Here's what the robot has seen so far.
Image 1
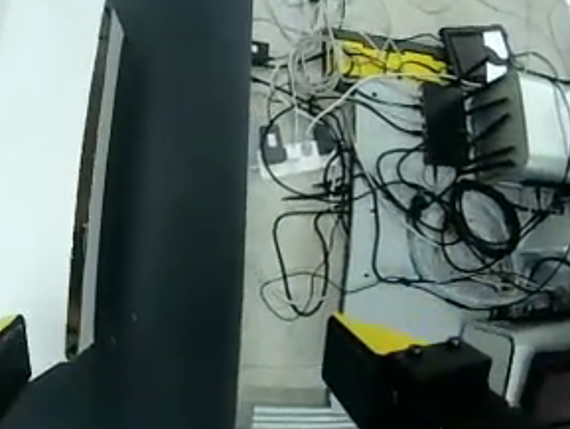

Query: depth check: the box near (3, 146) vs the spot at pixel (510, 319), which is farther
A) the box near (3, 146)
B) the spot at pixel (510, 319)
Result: B) the spot at pixel (510, 319)
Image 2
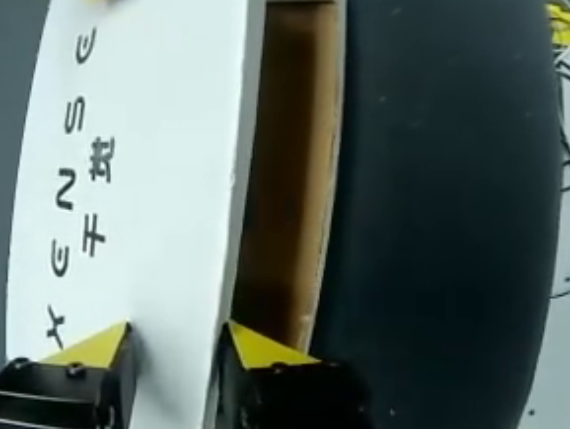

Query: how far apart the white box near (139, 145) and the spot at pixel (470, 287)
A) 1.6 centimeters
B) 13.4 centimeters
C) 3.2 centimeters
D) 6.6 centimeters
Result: B) 13.4 centimeters
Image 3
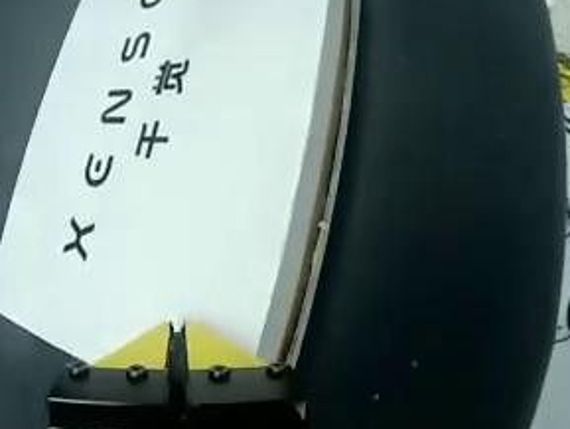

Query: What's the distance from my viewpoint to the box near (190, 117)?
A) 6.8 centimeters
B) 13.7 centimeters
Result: B) 13.7 centimeters
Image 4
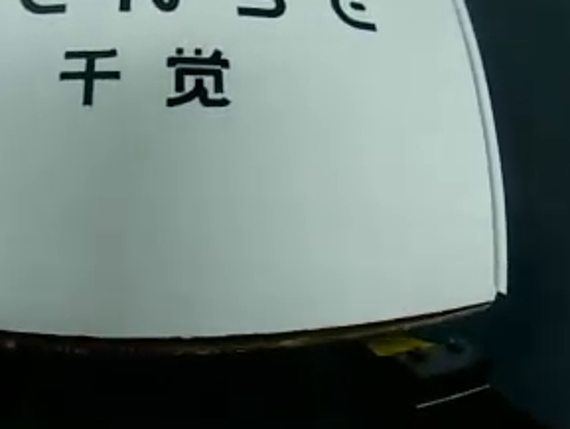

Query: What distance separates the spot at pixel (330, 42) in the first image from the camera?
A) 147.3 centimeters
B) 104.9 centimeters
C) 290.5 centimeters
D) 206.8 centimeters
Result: B) 104.9 centimeters
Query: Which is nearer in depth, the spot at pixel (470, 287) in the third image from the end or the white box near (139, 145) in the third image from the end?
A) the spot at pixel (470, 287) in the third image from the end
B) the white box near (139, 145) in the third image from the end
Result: B) the white box near (139, 145) in the third image from the end
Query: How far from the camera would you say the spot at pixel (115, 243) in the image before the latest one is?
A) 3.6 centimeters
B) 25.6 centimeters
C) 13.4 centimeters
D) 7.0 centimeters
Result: C) 13.4 centimeters
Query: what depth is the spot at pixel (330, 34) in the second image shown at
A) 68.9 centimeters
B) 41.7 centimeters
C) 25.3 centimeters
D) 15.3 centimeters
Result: D) 15.3 centimeters
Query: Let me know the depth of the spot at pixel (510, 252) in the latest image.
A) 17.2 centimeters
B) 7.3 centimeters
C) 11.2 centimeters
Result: A) 17.2 centimeters
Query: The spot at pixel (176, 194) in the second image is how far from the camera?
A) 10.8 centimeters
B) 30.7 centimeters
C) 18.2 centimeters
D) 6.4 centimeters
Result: A) 10.8 centimeters
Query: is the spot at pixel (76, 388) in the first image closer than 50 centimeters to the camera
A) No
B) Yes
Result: B) Yes
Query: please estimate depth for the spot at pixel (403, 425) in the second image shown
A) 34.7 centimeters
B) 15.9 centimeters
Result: B) 15.9 centimeters
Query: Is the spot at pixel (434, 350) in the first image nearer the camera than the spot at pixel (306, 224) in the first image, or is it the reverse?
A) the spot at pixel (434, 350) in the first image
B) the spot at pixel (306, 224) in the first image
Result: A) the spot at pixel (434, 350) in the first image
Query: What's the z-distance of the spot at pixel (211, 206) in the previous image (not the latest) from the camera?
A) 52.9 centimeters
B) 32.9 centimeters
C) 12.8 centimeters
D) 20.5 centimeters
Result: C) 12.8 centimeters
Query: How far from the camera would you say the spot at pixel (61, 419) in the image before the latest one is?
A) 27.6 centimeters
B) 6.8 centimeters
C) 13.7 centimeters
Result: B) 6.8 centimeters
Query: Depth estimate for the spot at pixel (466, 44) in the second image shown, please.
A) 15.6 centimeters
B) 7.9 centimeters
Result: A) 15.6 centimeters
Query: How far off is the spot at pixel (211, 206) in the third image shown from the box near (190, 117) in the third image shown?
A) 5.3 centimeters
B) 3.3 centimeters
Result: B) 3.3 centimeters
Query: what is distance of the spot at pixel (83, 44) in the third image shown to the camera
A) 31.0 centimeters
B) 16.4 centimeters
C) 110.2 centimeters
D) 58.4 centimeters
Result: B) 16.4 centimeters
